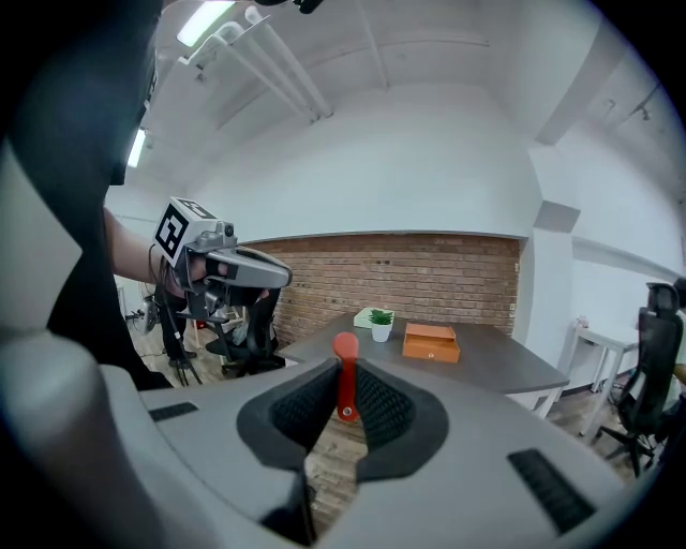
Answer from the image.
(1) What's the camera's distance to the surface at (480, 217) (millimetres)?
Solution: 911mm
(2) Which sits further from the lens, the surface at (370, 172) or the surface at (441, 223)?
Solution: The surface at (370, 172)
(3) Tell me if the surface at (399, 133) is nearer to the camera than 500mm.
Solution: No
